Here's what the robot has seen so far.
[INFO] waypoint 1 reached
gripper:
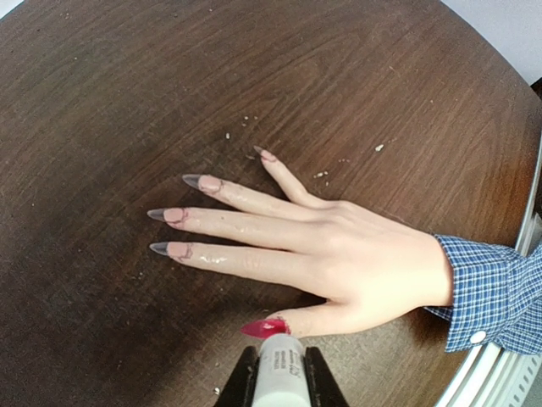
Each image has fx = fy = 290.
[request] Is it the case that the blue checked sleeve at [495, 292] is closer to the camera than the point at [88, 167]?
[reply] yes
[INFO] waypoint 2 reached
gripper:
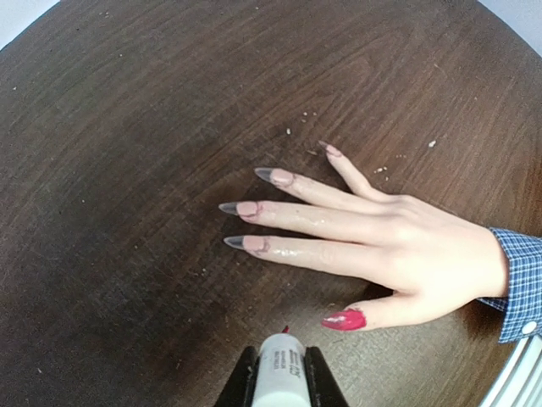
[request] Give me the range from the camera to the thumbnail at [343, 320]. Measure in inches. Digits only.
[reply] 5.2
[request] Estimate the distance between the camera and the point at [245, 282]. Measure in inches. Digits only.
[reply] 7.1
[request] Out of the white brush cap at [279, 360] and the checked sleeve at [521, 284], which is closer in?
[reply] white brush cap
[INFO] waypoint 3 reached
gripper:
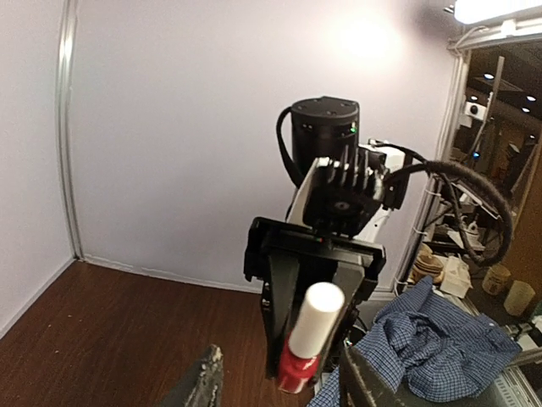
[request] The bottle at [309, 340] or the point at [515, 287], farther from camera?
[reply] point at [515, 287]
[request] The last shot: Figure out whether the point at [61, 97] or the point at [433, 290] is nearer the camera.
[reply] point at [61, 97]
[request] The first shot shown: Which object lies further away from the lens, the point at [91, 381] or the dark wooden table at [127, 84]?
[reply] dark wooden table at [127, 84]
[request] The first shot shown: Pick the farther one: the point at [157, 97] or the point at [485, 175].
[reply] point at [485, 175]
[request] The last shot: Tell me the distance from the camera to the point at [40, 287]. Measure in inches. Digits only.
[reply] 22.7
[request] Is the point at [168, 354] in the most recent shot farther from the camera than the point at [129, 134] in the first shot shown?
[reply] yes
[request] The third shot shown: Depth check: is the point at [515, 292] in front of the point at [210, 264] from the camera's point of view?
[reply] no
